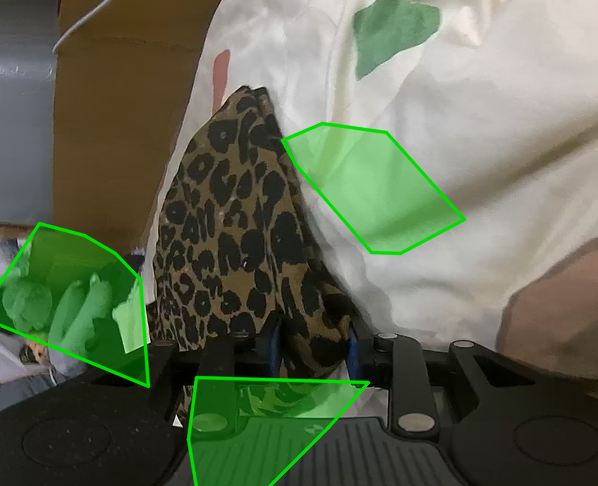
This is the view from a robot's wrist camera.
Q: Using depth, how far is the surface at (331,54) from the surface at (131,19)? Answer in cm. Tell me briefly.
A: Around 33.7 centimetres, point to point.
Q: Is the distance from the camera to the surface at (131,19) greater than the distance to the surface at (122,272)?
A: no
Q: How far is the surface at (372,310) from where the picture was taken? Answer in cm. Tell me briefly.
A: That's 13.1 centimetres.
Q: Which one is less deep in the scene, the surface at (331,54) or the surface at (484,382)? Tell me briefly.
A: The surface at (484,382), by the look of it.
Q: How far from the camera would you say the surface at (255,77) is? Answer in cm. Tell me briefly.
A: The surface at (255,77) sits about 25.4 centimetres away.
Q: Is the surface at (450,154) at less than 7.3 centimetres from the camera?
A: no
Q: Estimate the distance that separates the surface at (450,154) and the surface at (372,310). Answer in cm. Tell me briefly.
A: Around 6.6 centimetres, point to point.
